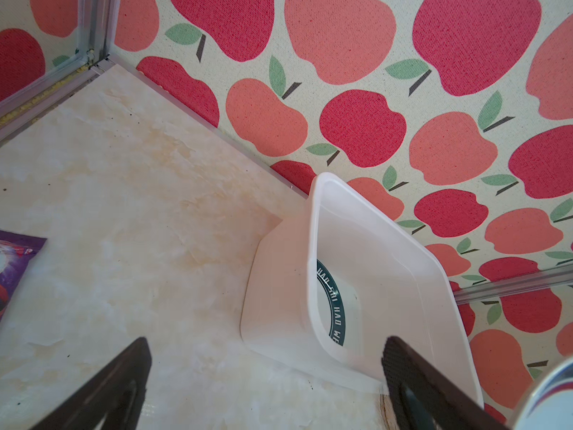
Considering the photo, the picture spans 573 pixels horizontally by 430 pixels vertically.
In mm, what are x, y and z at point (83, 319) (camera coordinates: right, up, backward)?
(-224, -108, -250)

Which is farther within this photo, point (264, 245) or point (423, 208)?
point (423, 208)

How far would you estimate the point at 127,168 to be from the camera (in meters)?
0.348

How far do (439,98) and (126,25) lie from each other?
1.914 feet

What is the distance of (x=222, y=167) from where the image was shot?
1.544ft

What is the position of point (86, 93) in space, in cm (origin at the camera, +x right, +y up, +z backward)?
(-31.9, 18.1, -35.4)

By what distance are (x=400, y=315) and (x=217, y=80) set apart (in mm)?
560

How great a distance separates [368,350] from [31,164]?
628mm

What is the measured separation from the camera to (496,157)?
0.535 m

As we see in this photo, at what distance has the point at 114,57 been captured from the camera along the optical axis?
1.428 feet

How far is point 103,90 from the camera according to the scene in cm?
37.6

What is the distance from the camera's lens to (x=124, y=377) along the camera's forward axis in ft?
0.243

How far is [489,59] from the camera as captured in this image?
0.411 m

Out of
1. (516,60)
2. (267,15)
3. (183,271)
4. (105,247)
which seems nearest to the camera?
(105,247)

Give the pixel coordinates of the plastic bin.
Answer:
[316,261]

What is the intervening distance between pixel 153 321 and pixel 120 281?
0.203 feet

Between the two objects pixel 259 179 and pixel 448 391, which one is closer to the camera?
pixel 448 391

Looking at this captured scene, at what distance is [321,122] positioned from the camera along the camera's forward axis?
0.509 metres
